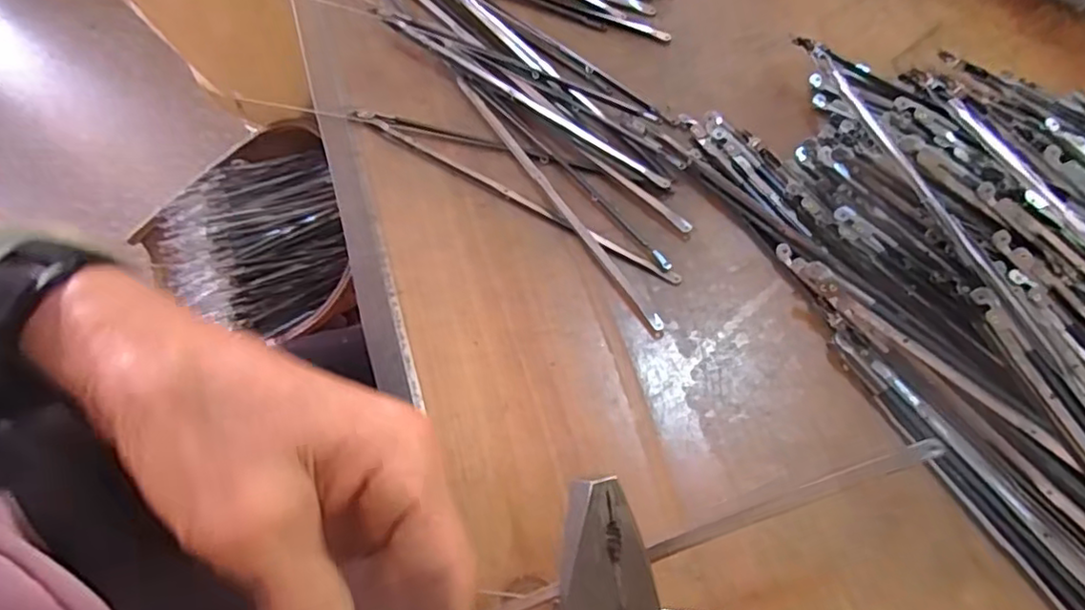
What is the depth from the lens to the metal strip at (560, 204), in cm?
30.1
